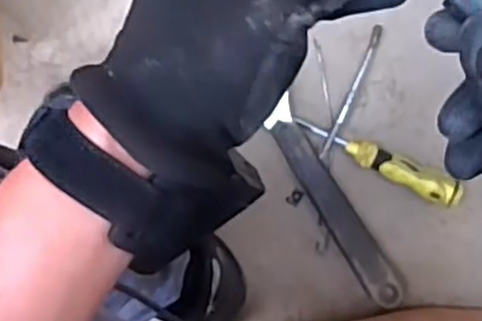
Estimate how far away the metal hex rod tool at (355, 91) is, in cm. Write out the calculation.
Edge pixels: (374, 26), (333, 147)
True span parallel to the image plane ≈ 12.7 cm
Span in the image = √((374 - 333)² + (147 - 26)²) = 128 px
Focal length ≈ 720 px
Depth = focal length × true span / span in the image = 720 × 12.7 / 128 = 71.4 cm
